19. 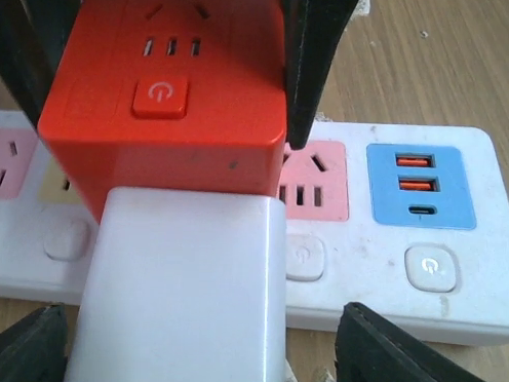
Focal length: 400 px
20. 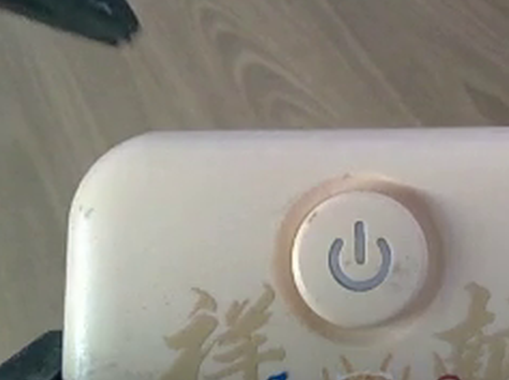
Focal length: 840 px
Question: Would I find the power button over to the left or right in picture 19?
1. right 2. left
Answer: 2.

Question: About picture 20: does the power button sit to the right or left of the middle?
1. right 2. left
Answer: 1.

